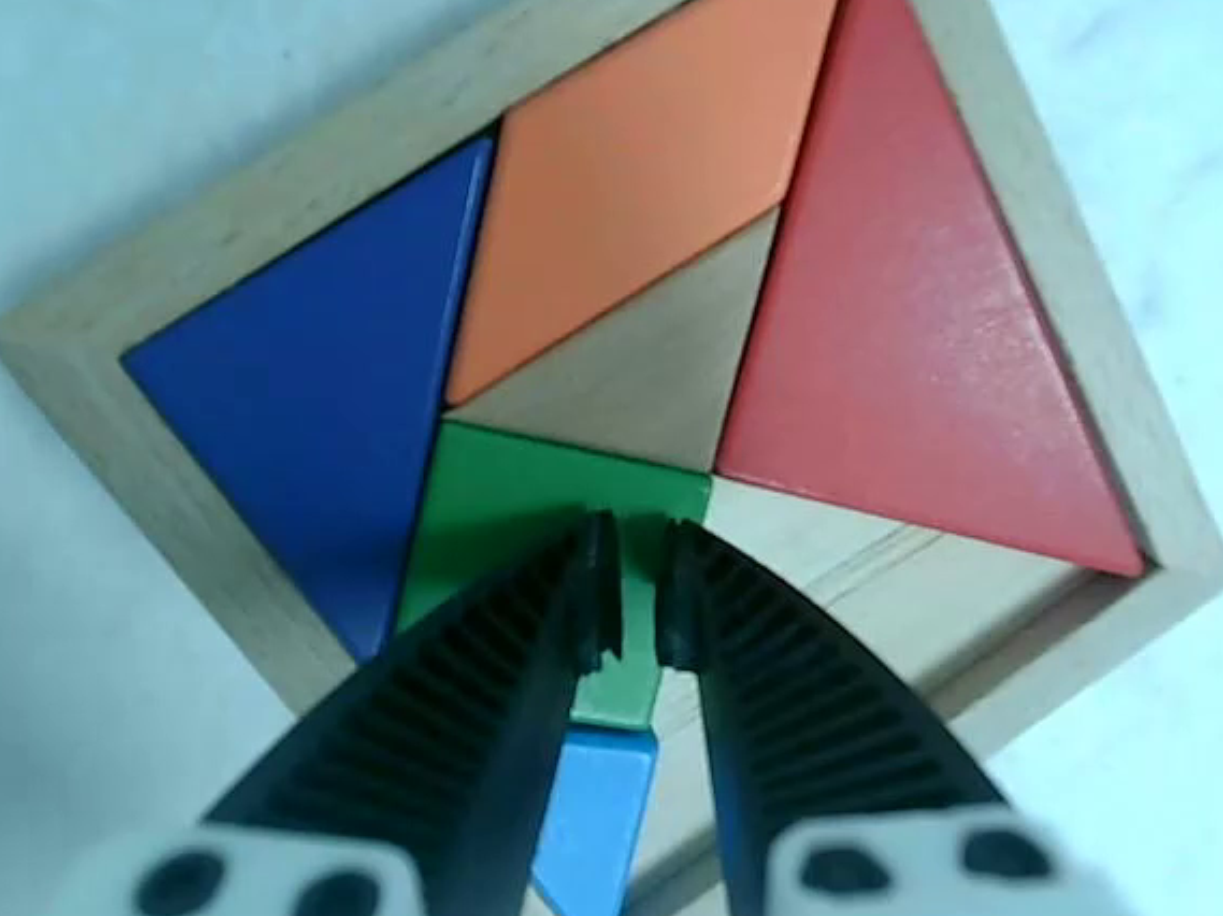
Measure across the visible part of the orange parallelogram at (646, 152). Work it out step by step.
Actual span ~ 2.6 cm
Edges: (590, 62), (706, 248)
Span in the image = sqrt((706 - 590)**2 + (248 - 62)**2) = 219 px
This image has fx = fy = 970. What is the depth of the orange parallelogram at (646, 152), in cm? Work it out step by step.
Depth = focal length * actual span / span in the image = 970 * 2.6 / 219 = 11.5 cm
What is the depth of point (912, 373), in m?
0.130
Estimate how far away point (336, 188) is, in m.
0.111
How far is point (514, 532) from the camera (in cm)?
12.1
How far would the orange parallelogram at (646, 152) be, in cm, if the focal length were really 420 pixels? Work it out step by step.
Depth = focal length * actual span / span in the image = 420 * 2.6 / 219 = 5.0 cm
